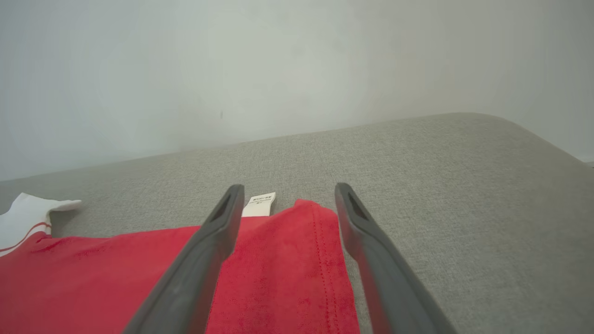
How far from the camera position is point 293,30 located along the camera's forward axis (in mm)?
384

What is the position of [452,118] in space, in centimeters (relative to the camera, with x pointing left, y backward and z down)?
(-23.8, -34.2, -10.2)

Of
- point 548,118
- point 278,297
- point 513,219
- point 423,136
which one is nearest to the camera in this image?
point 278,297

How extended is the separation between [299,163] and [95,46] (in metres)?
0.43

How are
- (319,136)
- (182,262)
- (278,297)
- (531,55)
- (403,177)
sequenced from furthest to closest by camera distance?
(531,55) > (319,136) > (403,177) > (278,297) > (182,262)

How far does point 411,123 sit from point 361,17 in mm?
205

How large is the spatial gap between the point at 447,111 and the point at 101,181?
63.8cm

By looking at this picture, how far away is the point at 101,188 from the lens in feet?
0.94

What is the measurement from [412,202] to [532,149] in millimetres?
181

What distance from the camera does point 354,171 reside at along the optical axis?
243 mm

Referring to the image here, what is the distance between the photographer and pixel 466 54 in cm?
41.2

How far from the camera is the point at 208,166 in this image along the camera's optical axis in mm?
299

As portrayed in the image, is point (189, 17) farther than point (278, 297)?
Yes

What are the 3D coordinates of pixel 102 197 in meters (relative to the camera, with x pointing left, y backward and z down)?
(0.238, -0.269, 0.016)

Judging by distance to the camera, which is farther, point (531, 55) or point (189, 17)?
point (531, 55)

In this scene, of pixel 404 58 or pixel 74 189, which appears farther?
pixel 404 58

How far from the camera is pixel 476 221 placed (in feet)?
0.58

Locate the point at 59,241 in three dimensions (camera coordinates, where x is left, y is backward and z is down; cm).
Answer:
(22.1, -19.9, 5.3)

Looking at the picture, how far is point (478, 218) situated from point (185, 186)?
29.1 cm

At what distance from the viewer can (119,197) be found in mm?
262

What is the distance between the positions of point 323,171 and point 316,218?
3.43 inches

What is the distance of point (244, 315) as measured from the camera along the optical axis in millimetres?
138

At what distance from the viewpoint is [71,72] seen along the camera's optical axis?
0.40 m
